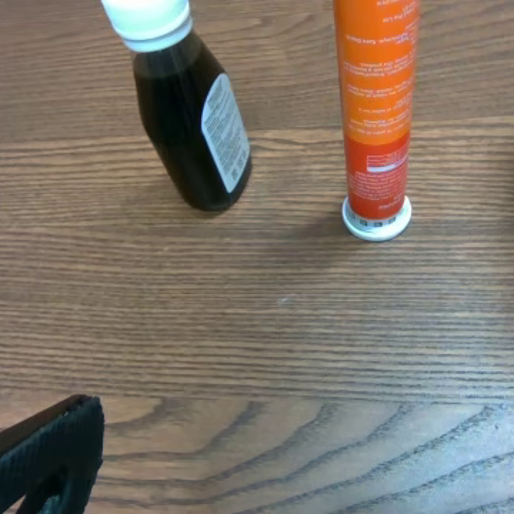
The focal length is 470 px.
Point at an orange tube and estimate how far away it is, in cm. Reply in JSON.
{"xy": [376, 23], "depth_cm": 13.7}
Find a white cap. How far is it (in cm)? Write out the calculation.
Pixel: (152, 26)
Edge pixels: (113, 25), (190, 25)
Apparent size = 190 − 113 = 77 px
Actual size ≈ 2.8 cm
Depth = focal length × actual size ÷ apparent size = 470 × 2.8 ÷ 77 = 17.1 cm
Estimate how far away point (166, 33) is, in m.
0.173
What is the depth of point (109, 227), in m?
0.251
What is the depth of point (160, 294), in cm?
22.5
